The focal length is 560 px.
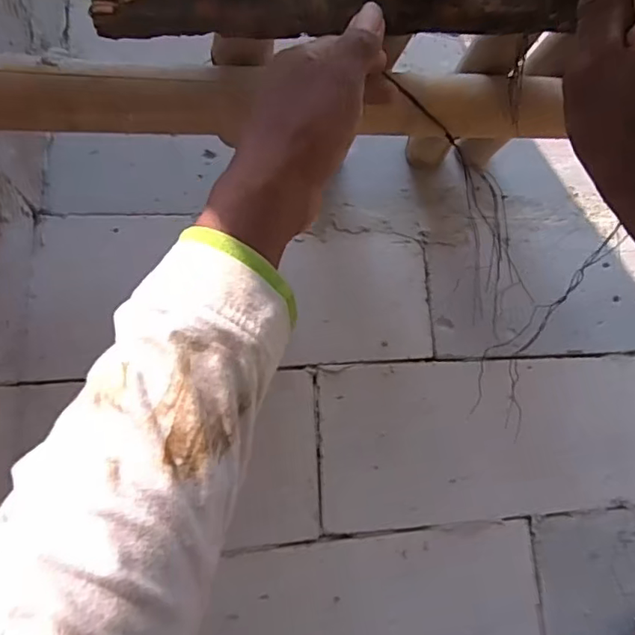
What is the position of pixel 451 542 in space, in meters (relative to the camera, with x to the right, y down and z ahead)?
(0.171, 0.280, 0.723)

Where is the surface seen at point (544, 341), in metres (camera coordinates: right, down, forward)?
(0.335, 0.034, 0.805)

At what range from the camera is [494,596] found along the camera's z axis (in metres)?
0.72

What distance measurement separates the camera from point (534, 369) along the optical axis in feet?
2.51

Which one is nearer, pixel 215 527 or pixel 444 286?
pixel 215 527

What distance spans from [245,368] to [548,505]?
0.65m

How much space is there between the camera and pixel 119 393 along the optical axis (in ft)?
0.69

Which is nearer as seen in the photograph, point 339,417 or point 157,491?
point 157,491

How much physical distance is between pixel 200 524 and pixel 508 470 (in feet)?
2.03

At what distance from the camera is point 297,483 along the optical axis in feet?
2.32

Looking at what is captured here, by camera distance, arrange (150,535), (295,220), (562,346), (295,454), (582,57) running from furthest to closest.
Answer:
1. (562,346)
2. (295,454)
3. (295,220)
4. (582,57)
5. (150,535)

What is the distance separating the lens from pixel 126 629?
18.5 cm

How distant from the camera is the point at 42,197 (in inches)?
27.77

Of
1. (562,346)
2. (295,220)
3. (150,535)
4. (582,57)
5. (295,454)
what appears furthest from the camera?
(562,346)

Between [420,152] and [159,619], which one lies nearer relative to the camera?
[159,619]

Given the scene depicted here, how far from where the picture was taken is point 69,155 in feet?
2.36

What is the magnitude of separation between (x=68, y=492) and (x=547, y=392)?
698mm

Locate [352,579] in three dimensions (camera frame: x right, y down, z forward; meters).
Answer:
(0.045, 0.311, 0.702)

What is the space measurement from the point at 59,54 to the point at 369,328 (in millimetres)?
464

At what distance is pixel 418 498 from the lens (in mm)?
722

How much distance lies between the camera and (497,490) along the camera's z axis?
736 millimetres

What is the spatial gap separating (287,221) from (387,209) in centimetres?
52.7

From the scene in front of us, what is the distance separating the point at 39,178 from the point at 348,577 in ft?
2.02
